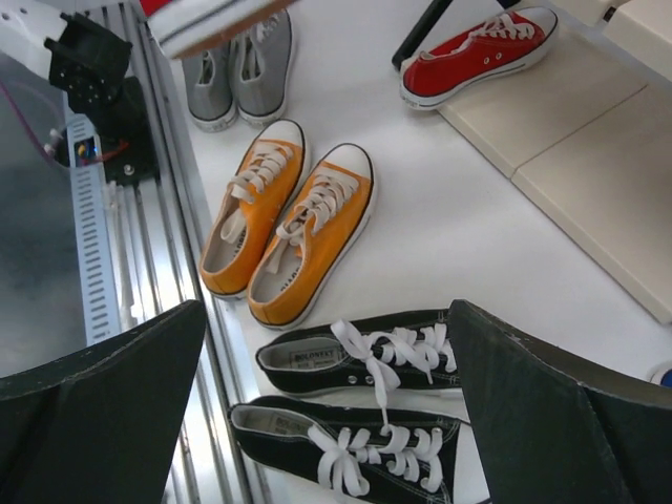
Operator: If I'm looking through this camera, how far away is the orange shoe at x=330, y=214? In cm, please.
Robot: 44.7
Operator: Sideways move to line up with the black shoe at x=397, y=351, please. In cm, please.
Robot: right by 5.7
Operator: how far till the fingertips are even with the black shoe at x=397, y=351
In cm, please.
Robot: 8.5
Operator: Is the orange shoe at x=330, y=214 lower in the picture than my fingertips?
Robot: no
